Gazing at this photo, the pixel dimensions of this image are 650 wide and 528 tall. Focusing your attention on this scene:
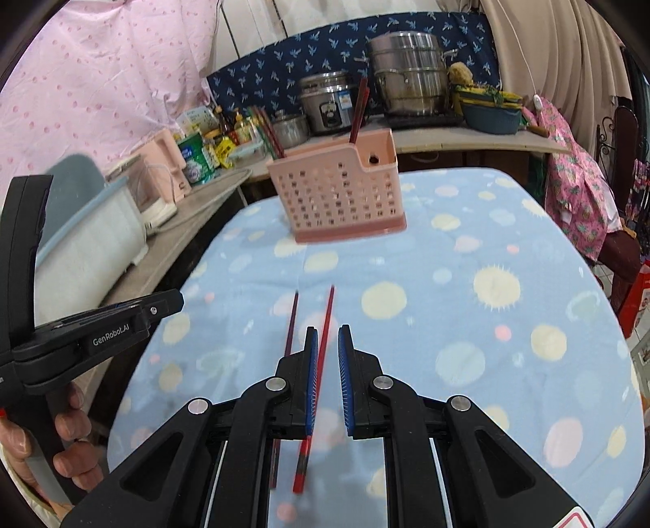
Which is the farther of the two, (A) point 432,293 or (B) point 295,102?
(B) point 295,102

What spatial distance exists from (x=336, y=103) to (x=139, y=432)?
3.485 feet

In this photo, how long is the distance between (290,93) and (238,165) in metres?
0.54

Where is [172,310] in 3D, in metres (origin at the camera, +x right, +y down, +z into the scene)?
(-0.119, 0.029, 0.167)

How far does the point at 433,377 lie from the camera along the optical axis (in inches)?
7.93

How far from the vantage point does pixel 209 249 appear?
503 millimetres

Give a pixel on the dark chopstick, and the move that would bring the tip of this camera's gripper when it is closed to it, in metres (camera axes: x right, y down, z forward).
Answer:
[291,325], offset (-0.043, 0.026, 0.165)

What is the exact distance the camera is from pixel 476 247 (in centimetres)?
29.9

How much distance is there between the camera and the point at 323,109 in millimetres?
803

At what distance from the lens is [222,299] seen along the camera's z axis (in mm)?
367

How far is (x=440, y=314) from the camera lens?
0.25m

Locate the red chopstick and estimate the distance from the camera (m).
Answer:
[325,325], 0.279 m

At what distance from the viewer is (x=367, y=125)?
90.9 cm

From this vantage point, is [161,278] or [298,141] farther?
[298,141]

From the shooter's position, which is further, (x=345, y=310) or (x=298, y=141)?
(x=298, y=141)

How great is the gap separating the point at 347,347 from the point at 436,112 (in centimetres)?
91.5

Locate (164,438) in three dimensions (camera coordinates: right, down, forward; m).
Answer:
(-0.045, 0.046, 0.048)

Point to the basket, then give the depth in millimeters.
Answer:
[341, 195], 347 millimeters

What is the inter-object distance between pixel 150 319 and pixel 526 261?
400 mm

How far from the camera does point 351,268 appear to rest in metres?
0.34
